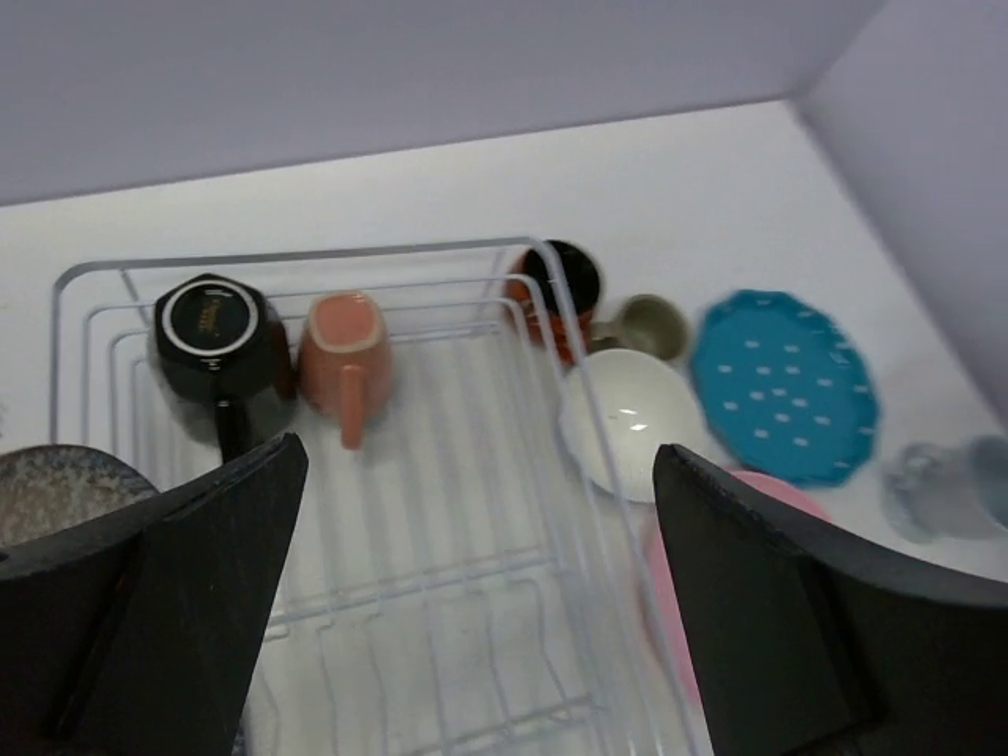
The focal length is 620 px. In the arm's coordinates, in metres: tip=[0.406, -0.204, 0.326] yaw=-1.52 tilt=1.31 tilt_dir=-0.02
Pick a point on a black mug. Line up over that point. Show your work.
Black mug: at (213, 331)
Where the gripper would land: (382, 586)
Error right in the picture ≈ -0.110 m
Error up in the picture ≈ 0.114 m
Picture right, in the arm's axes = (cos(yaw), sin(yaw)) = (cos(-1.52), sin(-1.52)) = (0.051, -0.999)
Picture up, in the arm's axes = (-sin(yaw), cos(yaw)) = (0.999, 0.051)
Move = error right × picture right + error up × picture up = -0.110 × (0.051, -0.999) + 0.114 × (0.999, 0.051) = (0.108, 0.116) m
Goal = tip + move = (0.406, -0.204) + (0.108, 0.116) = (0.514, -0.088) m
Distance to move = √(0.108² + 0.116²) = 0.158 m
Lined up before the move (within 0.02 m)? 0.158 ≥ 0.02, so no
